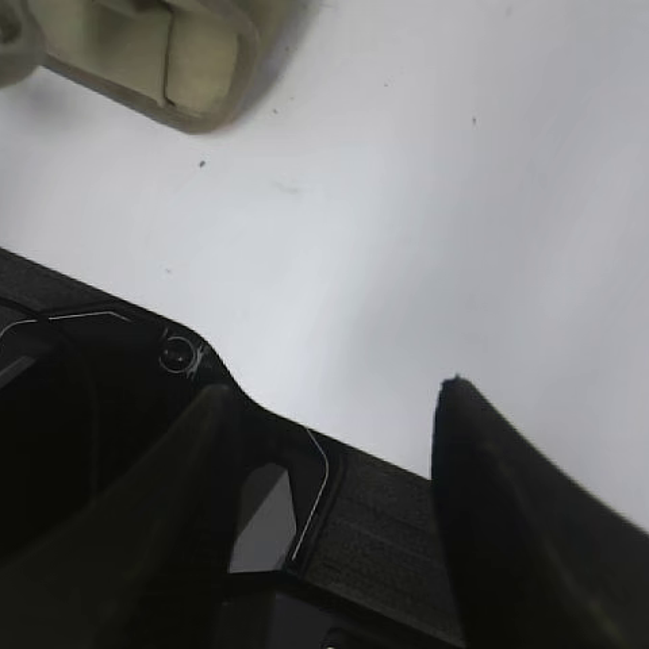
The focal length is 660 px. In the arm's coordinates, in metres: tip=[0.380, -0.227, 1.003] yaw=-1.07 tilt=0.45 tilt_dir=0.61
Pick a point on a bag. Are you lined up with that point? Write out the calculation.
Bag: pixel (165, 54)
Spot straight below the gripper: (351, 358)
Offset right in the picture ≈ -0.086 m
Offset up in the picture ≈ 0.146 m
Picture right, in the arm's axes = (cos(yaw), sin(yaw)) = (cos(-1.07), sin(-1.07)) = (0.480, -0.877)
Picture up, in the arm's axes = (-sin(yaw), cos(yaw)) = (0.877, 0.480)
Move = offset right × picture right + offset up × picture up = -0.086 × (0.480, -0.877) + 0.146 × (0.877, 0.480) = (0.087, 0.146) m
Target = tip + move = (0.380, -0.227) + (0.087, 0.146) = (0.467, -0.081) m
Length of the move = √(0.087² + 0.146²) = 0.170 m
Lined up (within 0.02 m)? 0.170 ≥ 0.02, so no
